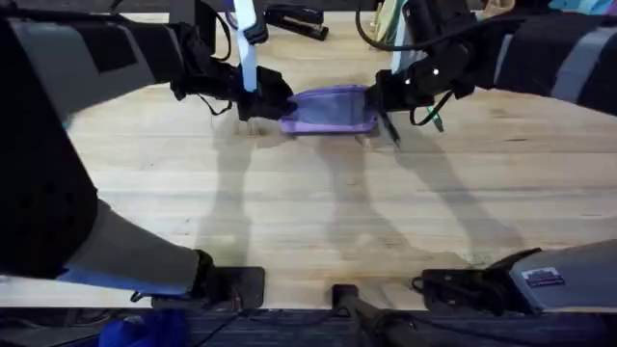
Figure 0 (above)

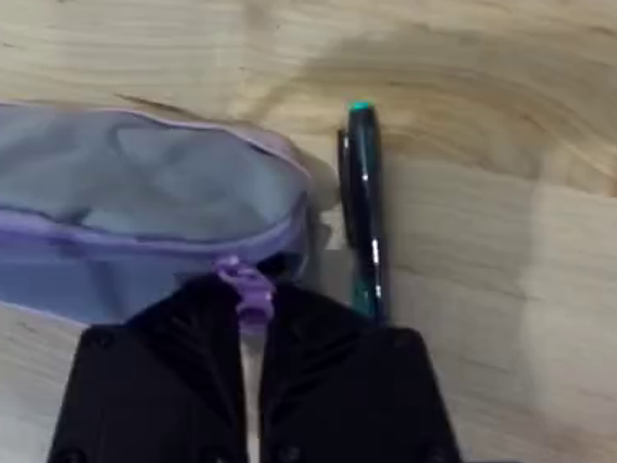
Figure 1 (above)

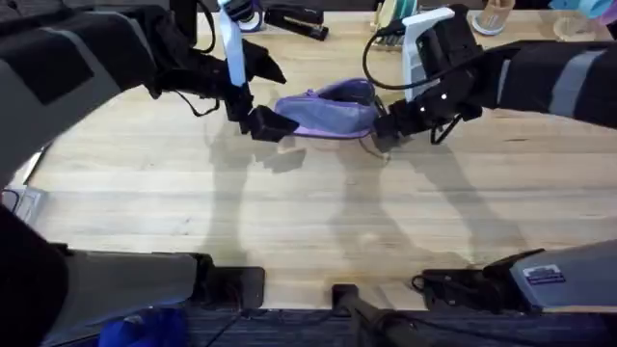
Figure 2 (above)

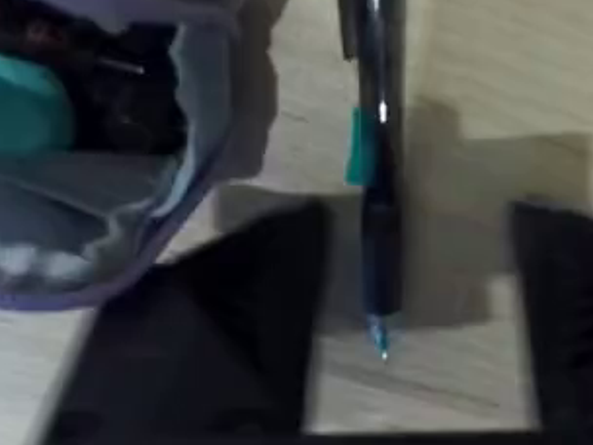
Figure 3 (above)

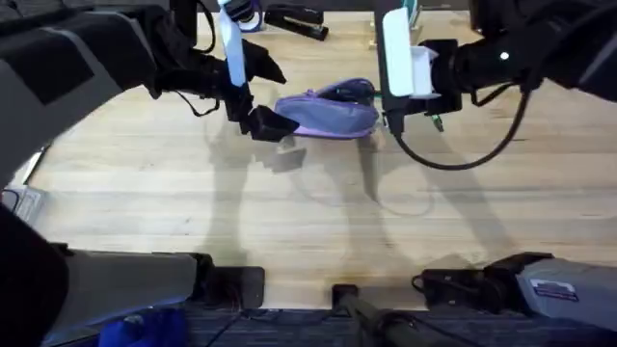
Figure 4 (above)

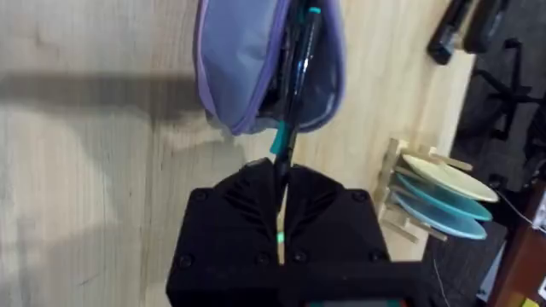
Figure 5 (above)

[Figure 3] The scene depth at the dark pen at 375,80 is 186 millimetres.
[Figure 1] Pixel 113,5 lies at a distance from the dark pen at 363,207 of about 133 millimetres.
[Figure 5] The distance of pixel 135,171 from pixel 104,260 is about 86 millimetres.
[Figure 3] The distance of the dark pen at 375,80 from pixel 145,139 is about 66 millimetres.
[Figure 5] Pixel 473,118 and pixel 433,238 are 829 millimetres apart.
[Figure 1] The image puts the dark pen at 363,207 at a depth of 239 millimetres.
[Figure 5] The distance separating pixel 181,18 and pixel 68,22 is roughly 81 millimetres.
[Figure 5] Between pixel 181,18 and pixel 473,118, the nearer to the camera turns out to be pixel 181,18.
